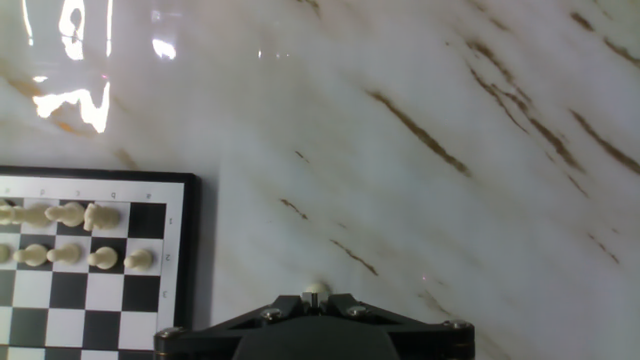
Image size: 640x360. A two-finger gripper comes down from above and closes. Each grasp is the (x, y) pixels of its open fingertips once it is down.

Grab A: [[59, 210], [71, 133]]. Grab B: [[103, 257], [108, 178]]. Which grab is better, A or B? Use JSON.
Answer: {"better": "B", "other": "misses"}

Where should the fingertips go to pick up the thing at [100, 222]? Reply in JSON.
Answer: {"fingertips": [[80, 217], [130, 219]]}

